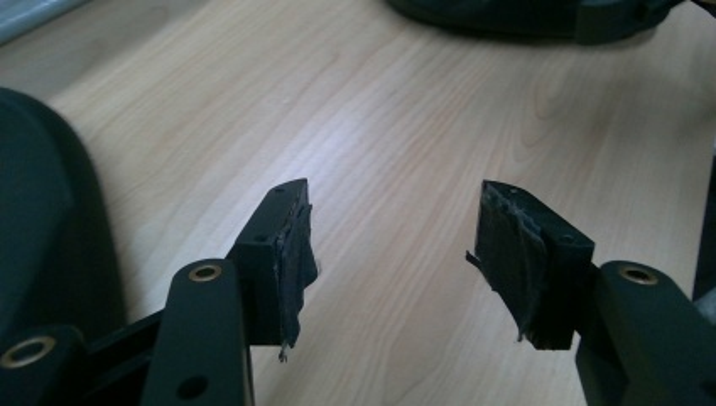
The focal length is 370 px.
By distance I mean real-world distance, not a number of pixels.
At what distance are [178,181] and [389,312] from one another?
4.58 inches

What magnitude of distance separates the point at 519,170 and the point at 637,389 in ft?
0.611

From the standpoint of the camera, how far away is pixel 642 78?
294 mm

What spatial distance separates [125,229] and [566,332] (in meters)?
0.167

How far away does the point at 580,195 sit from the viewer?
227 mm

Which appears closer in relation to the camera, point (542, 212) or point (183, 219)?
point (542, 212)

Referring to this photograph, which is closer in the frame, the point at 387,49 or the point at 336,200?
the point at 336,200

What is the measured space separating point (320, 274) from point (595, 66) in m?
0.273

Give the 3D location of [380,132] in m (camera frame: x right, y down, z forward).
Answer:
(0.013, -0.040, 0.211)

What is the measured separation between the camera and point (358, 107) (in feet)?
0.707

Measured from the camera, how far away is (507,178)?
219mm

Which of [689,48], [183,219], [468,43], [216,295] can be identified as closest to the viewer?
[216,295]

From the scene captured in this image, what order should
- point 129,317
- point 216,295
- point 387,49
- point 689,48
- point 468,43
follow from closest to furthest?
1. point 216,295
2. point 129,317
3. point 387,49
4. point 468,43
5. point 689,48

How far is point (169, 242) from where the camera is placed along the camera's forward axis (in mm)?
161

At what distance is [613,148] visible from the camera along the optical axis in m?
0.252

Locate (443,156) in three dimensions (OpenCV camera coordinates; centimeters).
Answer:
(5.0, -2.7, 21.5)

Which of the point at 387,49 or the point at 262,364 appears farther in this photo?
the point at 387,49

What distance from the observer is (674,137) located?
0.272 m

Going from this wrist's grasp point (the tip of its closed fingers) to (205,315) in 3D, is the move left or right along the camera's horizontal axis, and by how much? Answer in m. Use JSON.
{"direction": "left", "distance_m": 0.035}

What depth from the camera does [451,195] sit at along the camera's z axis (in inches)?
8.06

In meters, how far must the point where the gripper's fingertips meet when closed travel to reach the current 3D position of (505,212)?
0.033

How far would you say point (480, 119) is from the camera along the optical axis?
9.21 inches

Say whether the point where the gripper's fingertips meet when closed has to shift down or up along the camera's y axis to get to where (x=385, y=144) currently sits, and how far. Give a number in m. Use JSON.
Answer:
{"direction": "up", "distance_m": 0.035}

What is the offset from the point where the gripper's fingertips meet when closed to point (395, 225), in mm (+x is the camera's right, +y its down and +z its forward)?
(10, 10, 78)

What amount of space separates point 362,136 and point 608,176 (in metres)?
0.167

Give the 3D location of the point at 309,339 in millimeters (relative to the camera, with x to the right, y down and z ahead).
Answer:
(-21, 58, 158)

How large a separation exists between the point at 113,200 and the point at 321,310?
0.344ft
